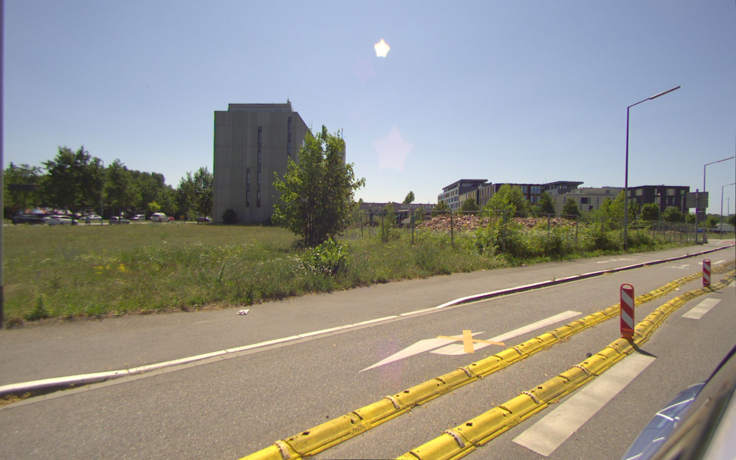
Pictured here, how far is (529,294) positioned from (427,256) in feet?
11.2

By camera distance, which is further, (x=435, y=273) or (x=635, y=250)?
(x=635, y=250)

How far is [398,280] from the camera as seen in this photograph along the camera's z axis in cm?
956

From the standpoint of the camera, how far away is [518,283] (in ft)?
31.4

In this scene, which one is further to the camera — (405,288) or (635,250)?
(635,250)

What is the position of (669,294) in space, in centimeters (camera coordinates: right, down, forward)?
(693, 151, 861)

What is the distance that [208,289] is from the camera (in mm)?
7186

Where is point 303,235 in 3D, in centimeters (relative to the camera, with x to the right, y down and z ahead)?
(-271, 42, 1741)

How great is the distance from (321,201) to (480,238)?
22.2 feet

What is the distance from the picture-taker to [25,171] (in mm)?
73061

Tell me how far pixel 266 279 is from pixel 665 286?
9.23m

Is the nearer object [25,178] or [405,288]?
[405,288]

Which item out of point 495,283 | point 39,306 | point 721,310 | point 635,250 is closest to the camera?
point 39,306

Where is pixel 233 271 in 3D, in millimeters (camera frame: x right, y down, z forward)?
(-2929, 1001, 8611)

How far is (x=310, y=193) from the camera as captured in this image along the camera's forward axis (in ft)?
52.4

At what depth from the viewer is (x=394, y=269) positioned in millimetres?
10064

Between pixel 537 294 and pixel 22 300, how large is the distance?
9123mm

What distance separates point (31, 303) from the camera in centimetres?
553

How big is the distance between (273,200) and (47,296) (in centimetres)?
1076

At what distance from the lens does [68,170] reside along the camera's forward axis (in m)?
53.1

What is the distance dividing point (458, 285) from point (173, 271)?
6857 mm

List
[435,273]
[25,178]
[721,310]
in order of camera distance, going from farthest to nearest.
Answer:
[25,178] > [435,273] > [721,310]

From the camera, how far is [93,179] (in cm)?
5248
